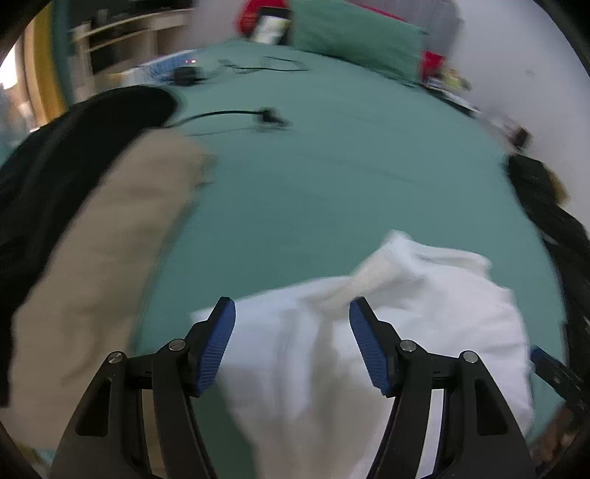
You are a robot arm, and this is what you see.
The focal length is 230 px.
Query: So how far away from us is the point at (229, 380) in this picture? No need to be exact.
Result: approximately 0.13 meters
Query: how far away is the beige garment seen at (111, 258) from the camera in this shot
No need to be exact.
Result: approximately 0.11 meters
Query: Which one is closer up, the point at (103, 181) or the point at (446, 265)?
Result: the point at (103, 181)
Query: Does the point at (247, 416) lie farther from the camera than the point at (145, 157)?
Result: no
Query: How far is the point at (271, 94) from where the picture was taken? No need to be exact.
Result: approximately 0.38 meters
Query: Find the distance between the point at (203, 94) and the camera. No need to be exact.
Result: approximately 0.36 meters
